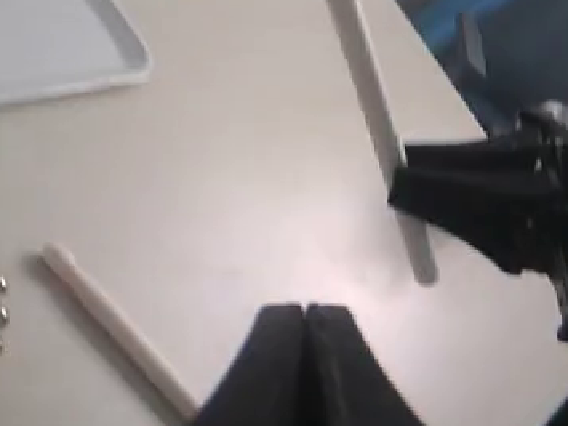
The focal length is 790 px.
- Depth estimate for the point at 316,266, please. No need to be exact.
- 24 inches
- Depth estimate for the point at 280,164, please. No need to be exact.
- 26 inches
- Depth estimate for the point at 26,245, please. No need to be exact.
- 18 inches
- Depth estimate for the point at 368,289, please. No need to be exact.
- 25 inches
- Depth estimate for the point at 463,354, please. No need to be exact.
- 27 inches
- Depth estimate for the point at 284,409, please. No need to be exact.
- 3 inches
